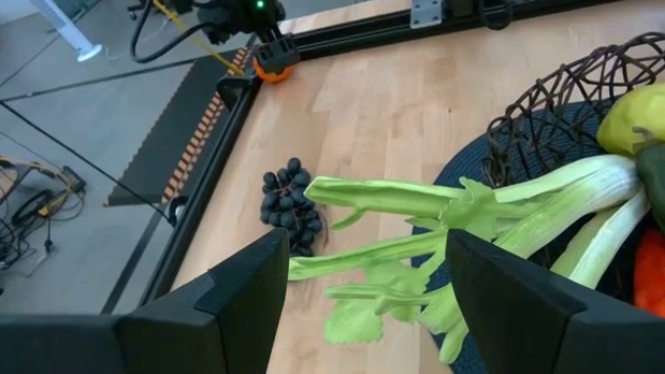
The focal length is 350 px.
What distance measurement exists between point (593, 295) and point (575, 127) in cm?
31.7

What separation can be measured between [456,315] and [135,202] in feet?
7.243

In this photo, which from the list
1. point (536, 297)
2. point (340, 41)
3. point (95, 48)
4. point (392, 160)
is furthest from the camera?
point (95, 48)

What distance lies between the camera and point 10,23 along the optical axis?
5165 mm

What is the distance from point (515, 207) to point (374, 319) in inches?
4.34

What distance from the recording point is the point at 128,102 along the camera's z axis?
9.305ft

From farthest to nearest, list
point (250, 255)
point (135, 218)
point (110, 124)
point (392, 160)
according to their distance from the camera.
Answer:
point (110, 124) > point (135, 218) > point (392, 160) > point (250, 255)

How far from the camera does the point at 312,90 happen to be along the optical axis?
0.587 meters

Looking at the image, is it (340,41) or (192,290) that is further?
(340,41)

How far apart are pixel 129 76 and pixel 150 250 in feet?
7.121

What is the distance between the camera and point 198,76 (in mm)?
2710

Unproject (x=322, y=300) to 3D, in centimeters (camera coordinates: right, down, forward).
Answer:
(-1.0, 11.5, 35.2)

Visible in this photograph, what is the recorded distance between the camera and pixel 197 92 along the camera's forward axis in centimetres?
255.4

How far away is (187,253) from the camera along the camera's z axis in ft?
1.468

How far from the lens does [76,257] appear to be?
1874mm

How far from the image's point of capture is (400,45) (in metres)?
0.584

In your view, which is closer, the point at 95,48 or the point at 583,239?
the point at 583,239

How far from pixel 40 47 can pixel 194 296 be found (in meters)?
5.849

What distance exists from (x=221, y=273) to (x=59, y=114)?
12.958 feet

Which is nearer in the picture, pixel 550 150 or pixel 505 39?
pixel 550 150

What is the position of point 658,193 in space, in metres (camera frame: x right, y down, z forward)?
(0.225, 0.005, 0.237)

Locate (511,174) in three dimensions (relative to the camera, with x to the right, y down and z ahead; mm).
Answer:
(152, -10, 293)

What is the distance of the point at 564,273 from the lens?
20.3cm
